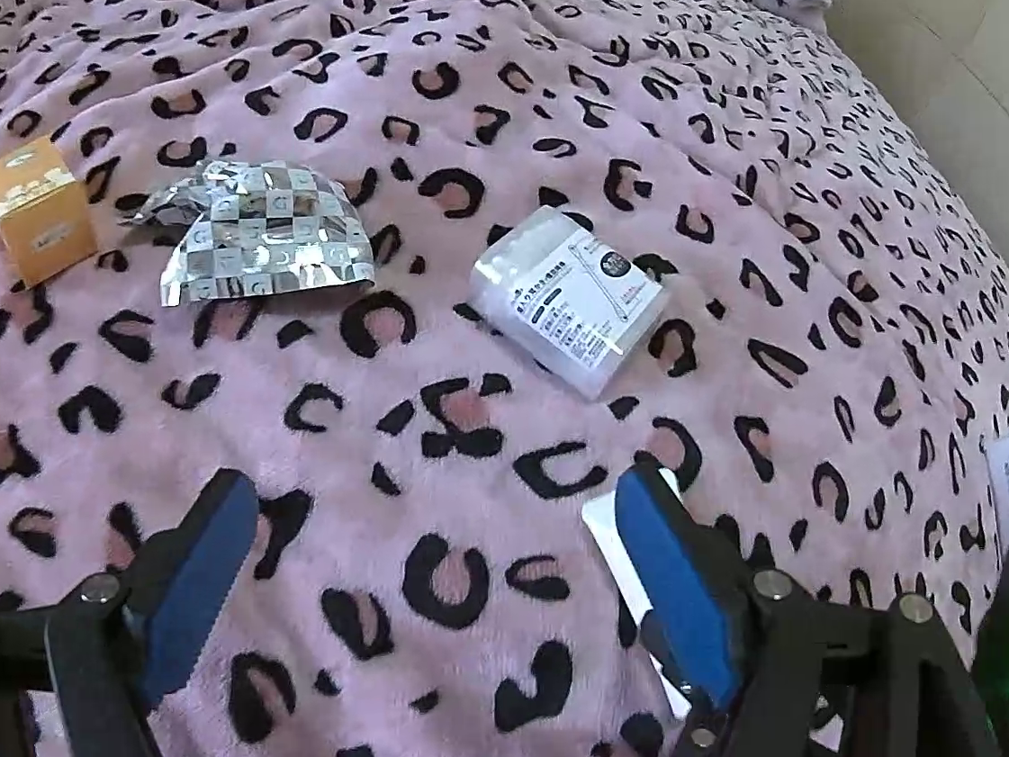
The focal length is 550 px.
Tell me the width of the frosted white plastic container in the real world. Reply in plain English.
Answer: Probably around 79 millimetres.
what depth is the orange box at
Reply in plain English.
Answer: 209 millimetres, roughly.
